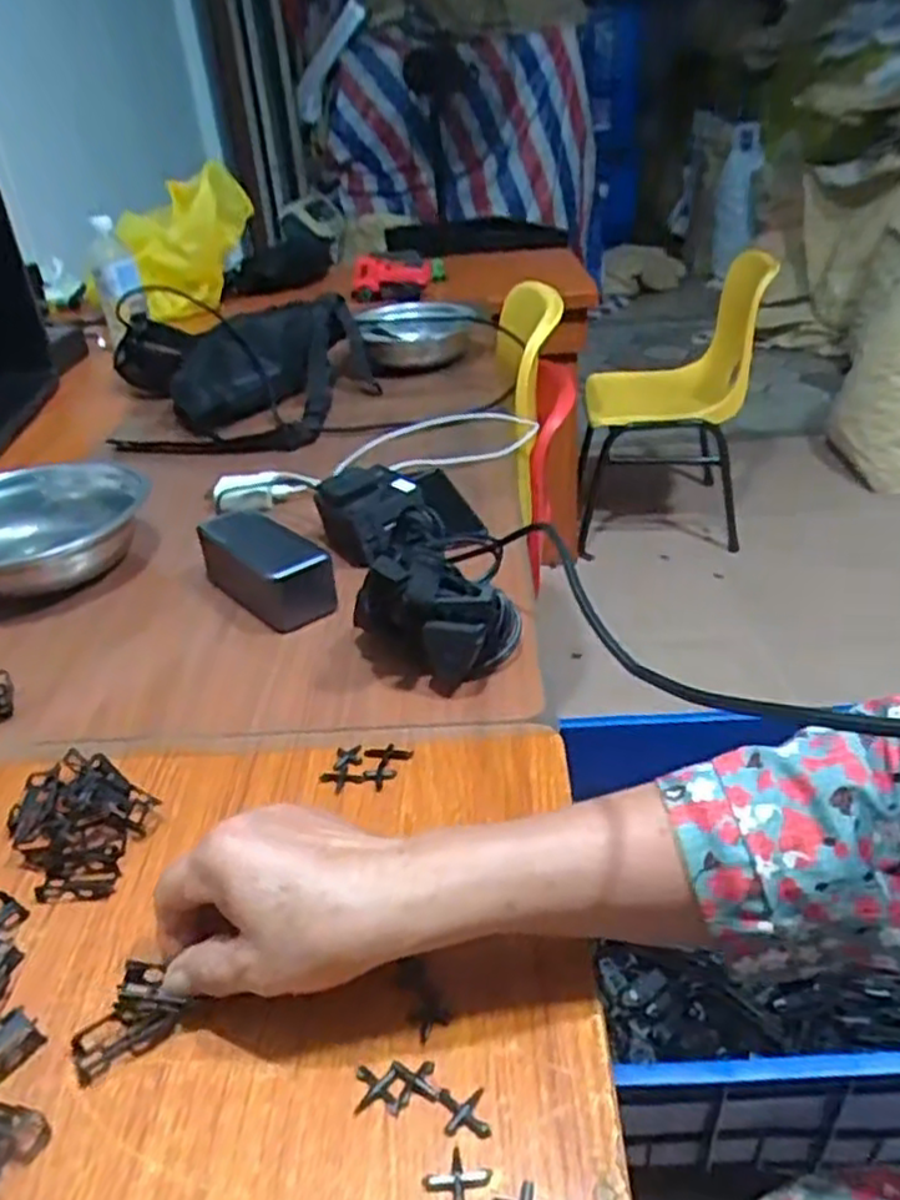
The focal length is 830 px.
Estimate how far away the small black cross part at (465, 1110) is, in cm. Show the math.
Endpoints: (480, 1088), (480, 1139)
Actual span ≈ 2.0 cm
Apparent span = 1139 − 1088 = 51 px
Distance from the camera = focal length × actual span / apparent span = 830 × 2.0 / 51 = 32.5 cm
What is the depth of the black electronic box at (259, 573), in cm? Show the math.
Endpoints: (205, 521), (331, 614)
Actual span ≈ 12.7 cm
Apparent span = √((331 − 205)² + (614 − 521)²) = 157 px
Distance from the camera = focal length × actual span / apparent span = 830 × 12.7 / 157 = 67.1 cm
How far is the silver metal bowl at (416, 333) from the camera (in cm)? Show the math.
Endpoints: (359, 331), (478, 324)
Actual span ≈ 17.8 cm
Apparent span = √((478 − 359)² + (331 − 324)²) = 119 px
Distance from the camera = focal length × actual span / apparent span = 830 × 17.8 / 119 = 124.2 cm
